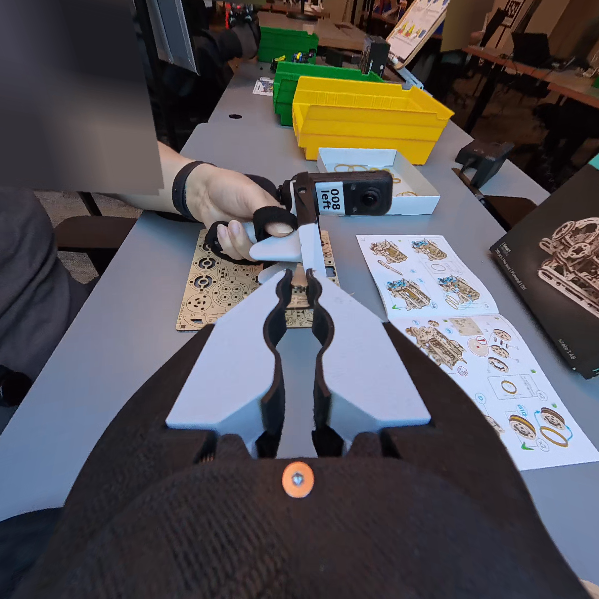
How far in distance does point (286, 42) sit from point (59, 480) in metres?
1.650

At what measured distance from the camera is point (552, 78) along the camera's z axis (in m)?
1.601

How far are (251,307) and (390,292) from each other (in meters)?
0.253

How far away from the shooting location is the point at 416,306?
1.019 feet

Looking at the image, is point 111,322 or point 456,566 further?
point 111,322

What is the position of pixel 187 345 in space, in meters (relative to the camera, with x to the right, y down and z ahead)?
(-0.036, 0.015, 0.087)

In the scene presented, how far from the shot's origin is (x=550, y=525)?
194mm

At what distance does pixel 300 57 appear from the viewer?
40.92 inches

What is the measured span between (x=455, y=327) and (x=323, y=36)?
6.245 feet

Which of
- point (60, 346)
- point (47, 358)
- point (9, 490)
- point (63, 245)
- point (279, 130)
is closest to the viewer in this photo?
point (9, 490)

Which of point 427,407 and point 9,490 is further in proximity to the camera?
point 9,490

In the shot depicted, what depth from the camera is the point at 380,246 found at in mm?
387

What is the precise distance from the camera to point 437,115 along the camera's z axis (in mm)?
496

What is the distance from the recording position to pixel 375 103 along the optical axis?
0.638 metres

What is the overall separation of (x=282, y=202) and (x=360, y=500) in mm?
309

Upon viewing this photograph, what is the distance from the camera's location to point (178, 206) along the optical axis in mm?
307

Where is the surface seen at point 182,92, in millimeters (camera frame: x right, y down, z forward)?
(-351, -626, 793)

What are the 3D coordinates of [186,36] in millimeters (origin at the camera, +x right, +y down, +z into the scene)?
(-243, -570, 567)

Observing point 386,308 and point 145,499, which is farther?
point 386,308

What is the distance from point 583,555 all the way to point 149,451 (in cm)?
29.8

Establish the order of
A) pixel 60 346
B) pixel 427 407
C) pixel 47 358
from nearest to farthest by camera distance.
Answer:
pixel 427 407
pixel 60 346
pixel 47 358

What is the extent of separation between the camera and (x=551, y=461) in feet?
0.724

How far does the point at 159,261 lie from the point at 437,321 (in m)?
0.341
